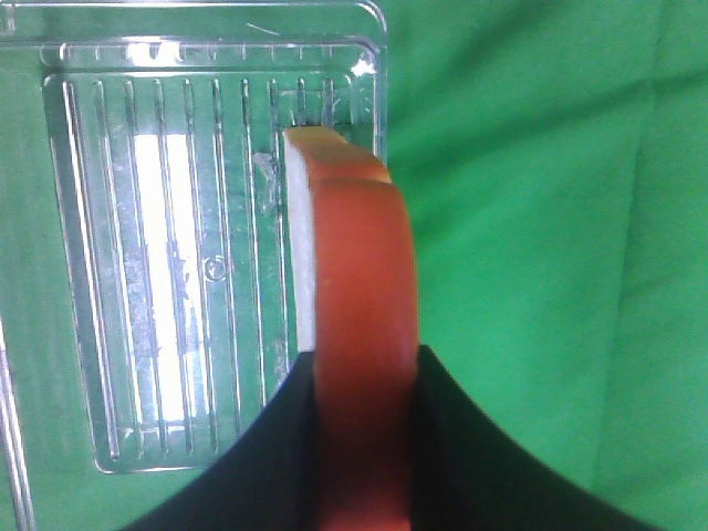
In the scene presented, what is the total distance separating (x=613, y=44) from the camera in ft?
0.734

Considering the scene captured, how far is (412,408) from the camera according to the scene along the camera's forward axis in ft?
0.314

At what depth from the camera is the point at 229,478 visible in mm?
72

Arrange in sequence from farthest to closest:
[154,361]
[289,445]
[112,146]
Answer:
[154,361] → [112,146] → [289,445]

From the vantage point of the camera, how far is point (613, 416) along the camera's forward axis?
26.3 centimetres

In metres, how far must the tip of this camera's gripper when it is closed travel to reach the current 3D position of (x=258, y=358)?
0.133

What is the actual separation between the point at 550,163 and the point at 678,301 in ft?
0.293

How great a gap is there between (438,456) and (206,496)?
3.2 cm

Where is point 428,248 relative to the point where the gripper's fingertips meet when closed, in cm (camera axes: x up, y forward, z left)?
(3.0, 11.8, -3.2)

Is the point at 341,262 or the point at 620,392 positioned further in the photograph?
the point at 620,392

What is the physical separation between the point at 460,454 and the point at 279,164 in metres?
0.168

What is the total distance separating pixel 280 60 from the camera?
217mm

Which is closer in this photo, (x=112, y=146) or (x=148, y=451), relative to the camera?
(x=112, y=146)

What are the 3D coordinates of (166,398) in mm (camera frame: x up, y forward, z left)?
(-68, 245, 83)

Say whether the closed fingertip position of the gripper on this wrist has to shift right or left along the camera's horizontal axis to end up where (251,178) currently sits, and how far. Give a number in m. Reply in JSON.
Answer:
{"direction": "left", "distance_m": 0.042}

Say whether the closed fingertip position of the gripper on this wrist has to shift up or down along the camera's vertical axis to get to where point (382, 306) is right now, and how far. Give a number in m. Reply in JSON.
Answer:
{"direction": "up", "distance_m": 0.022}

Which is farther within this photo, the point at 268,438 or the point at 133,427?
the point at 133,427

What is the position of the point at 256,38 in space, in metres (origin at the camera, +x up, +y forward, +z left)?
(0.080, 0.214, 0.038)

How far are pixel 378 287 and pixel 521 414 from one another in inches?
7.98

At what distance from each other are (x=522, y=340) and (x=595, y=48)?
4.98 inches

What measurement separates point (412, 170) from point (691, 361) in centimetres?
16.0

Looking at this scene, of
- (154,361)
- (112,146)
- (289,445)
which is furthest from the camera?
(154,361)

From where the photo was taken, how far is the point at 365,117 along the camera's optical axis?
0.224 metres

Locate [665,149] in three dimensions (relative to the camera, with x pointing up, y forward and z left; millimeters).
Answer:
(40, 235, -131)

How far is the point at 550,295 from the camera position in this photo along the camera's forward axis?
24.7 centimetres

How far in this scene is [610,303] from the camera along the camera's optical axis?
25.0 centimetres

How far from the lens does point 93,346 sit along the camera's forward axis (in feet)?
0.780
